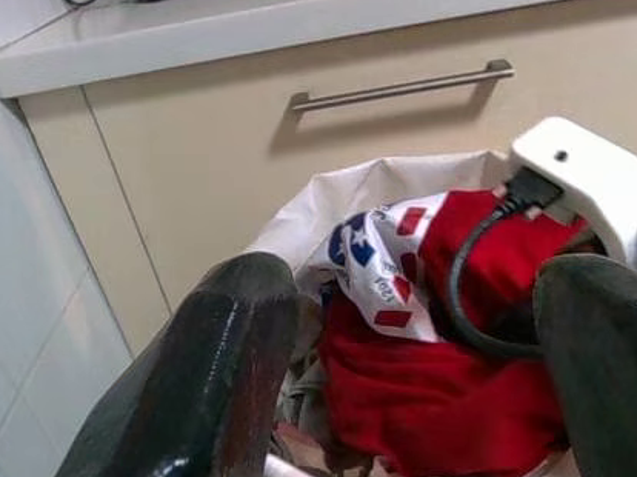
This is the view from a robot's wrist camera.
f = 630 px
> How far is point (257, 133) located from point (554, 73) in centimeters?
27 cm.
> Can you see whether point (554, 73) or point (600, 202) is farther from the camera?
Point (554, 73).
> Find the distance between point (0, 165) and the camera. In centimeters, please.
51 cm.
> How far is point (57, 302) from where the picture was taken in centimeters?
56 cm.
